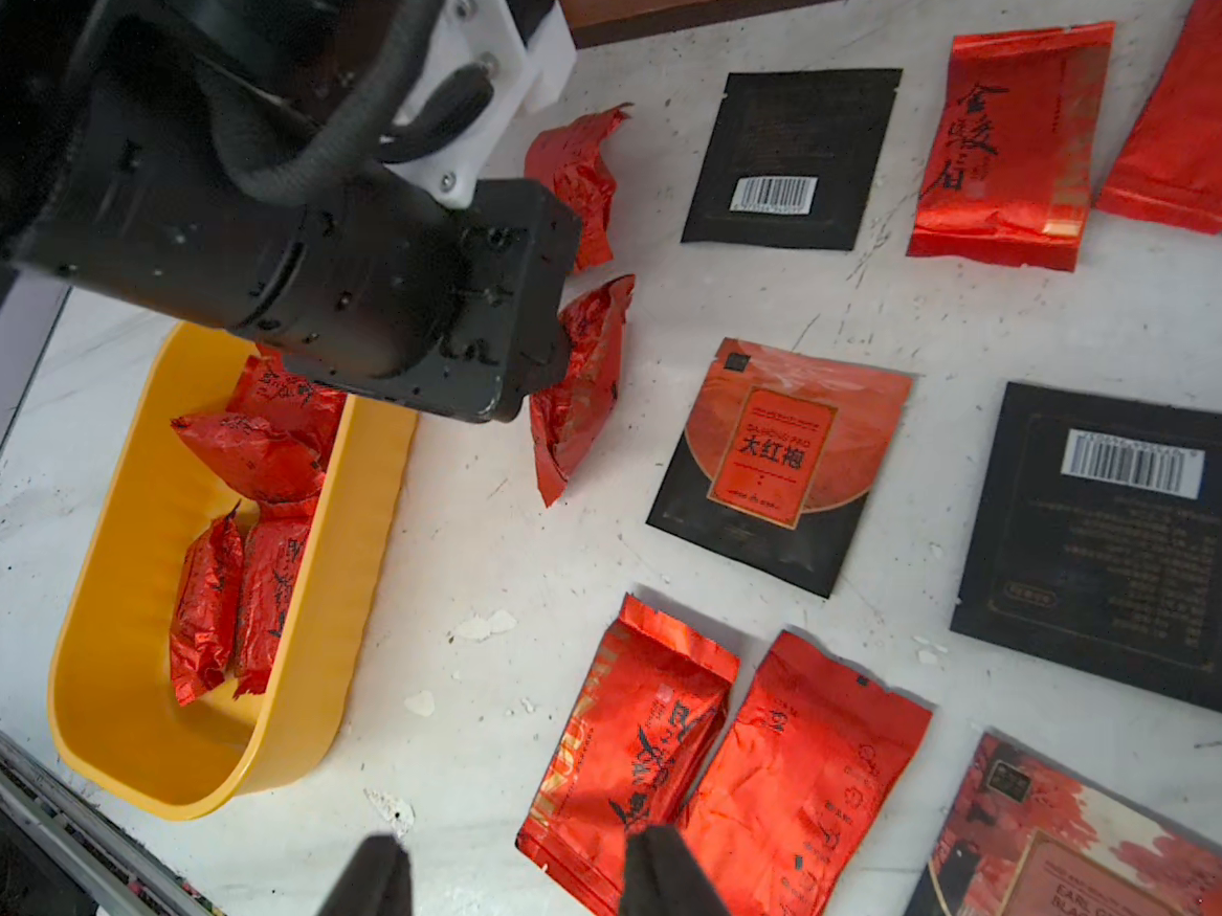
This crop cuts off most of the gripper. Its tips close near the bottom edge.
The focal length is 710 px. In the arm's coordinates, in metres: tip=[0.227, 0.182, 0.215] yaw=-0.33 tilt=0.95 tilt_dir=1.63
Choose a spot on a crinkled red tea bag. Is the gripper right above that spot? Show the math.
Crinkled red tea bag: at (1001, 207)
Spot straight below the gripper: (762, 816)
Offset right in the picture ~ 0.113 m
Offset up in the picture ~ 0.196 m
Picture right, in the arm's axes = (cos(yaw), sin(yaw)) = (cos(-0.33), sin(-0.33)) = (0.946, -0.324)
Picture up, in the arm's axes = (-sin(yaw), cos(yaw)) = (0.324, 0.946)
Move = offset right * picture right + offset up * picture up = 0.113 * (0.946, -0.324) + 0.196 * (0.324, 0.946) = (0.170, 0.149) m
Goal = tip + move = (0.227, 0.182) + (0.170, 0.149) = (0.397, 0.331) m
Length of the move = sqrt(0.170**2 + 0.149**2) = 0.226 m
Lined up (within 0.02 m)? 0.226 >= 0.02, so no
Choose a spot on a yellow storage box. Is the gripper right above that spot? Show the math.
Yellow storage box: at (171, 757)
Spot straight below the gripper: (762, 816)
Offset right in the picture ~ -0.293 m
Offset up in the picture ~ 0.018 m
Picture right, in the arm's axes = (cos(yaw), sin(yaw)) = (cos(-0.33), sin(-0.33)) = (0.946, -0.324)
Picture up, in the arm's axes = (-sin(yaw), cos(yaw)) = (0.324, 0.946)
Move = offset right * picture right + offset up * picture up = -0.293 * (0.946, -0.324) + 0.018 * (0.324, 0.946) = (-0.271, 0.112) m
Goal = tip + move = (0.227, 0.182) + (-0.271, 0.112) = (-0.044, 0.294) m
Length of the move = sqrt((-0.271)**2 + 0.112**2) = 0.293 m
Lined up (within 0.02 m)? 0.293 >= 0.02, so no
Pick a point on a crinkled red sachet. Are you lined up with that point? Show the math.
Crinkled red sachet: at (569, 408)
Spot straight below the gripper: (762, 816)
Offset right in the picture ~ -0.061 m
Offset up in the picture ~ 0.153 m
Picture right, in the arm's axes = (cos(yaw), sin(yaw)) = (cos(-0.33), sin(-0.33)) = (0.946, -0.324)
Picture up, in the arm's axes = (-sin(yaw), cos(yaw)) = (0.324, 0.946)
Move = offset right * picture right + offset up * picture up = -0.061 * (0.946, -0.324) + 0.153 * (0.324, 0.946) = (-0.008, 0.165) m
Goal = tip + move = (0.227, 0.182) + (-0.008, 0.165) = (0.219, 0.347) m
Length of the move = sqrt((-0.008)**2 + 0.165**2) = 0.165 m
Lined up (within 0.02 m)? 0.165 >= 0.02, so no
